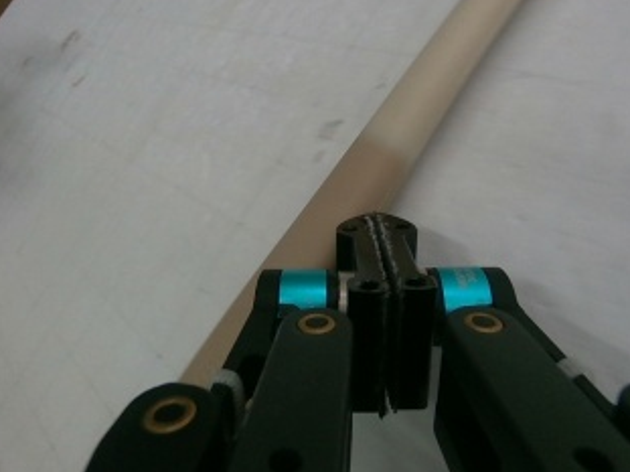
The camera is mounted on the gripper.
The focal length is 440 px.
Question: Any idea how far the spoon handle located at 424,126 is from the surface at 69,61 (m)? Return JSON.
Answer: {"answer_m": 0.252}

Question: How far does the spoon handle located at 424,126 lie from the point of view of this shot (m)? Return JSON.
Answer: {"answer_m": 0.112}

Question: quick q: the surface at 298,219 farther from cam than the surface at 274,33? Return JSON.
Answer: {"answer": false}

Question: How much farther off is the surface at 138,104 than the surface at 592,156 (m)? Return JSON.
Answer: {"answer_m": 0.112}

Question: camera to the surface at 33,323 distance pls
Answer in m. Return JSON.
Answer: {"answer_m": 0.181}

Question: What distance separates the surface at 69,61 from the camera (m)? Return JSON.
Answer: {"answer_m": 0.271}

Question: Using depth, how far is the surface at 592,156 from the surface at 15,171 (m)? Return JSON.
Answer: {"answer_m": 0.277}

